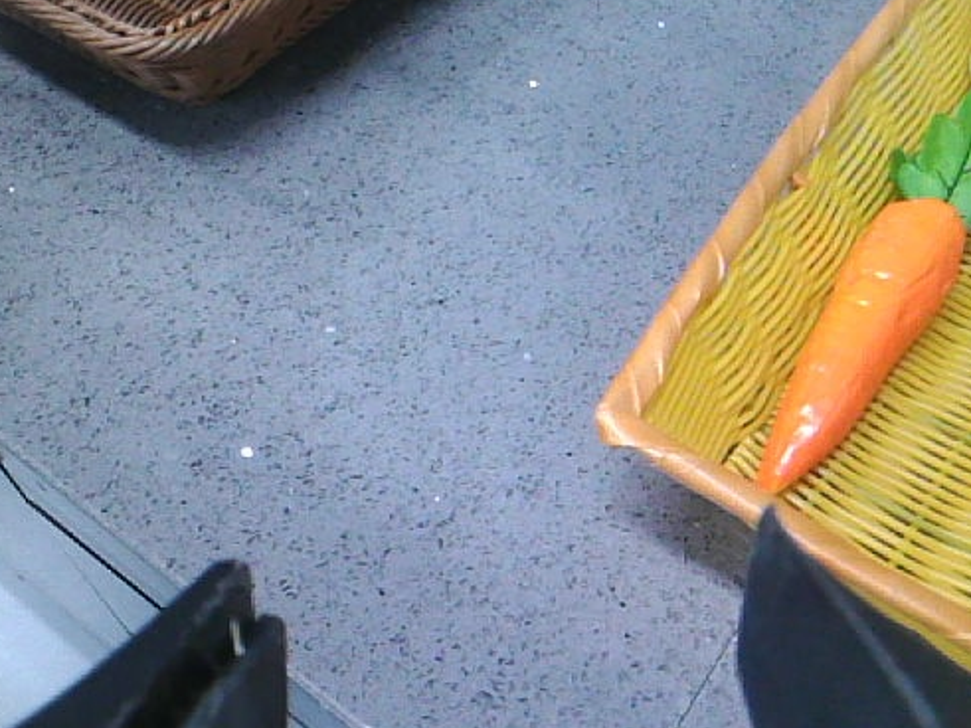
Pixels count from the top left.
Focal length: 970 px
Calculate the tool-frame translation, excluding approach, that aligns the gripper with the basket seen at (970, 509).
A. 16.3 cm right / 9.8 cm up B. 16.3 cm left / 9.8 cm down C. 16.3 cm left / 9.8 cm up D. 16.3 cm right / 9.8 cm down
D
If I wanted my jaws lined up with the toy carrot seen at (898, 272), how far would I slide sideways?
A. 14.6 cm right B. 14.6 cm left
A
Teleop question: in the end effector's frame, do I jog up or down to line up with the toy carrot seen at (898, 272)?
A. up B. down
B
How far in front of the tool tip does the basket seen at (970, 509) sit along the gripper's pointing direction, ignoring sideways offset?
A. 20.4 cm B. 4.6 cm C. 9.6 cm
A
